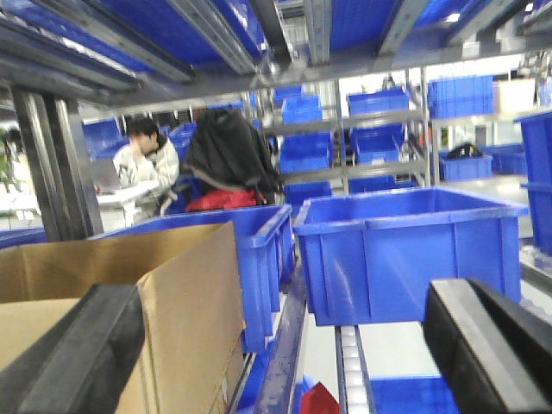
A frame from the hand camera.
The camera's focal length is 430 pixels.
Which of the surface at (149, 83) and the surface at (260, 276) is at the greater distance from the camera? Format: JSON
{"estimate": "surface at (149, 83)"}

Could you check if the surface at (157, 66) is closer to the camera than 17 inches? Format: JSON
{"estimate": false}

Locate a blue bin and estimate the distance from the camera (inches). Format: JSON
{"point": [404, 251], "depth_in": 26.6}

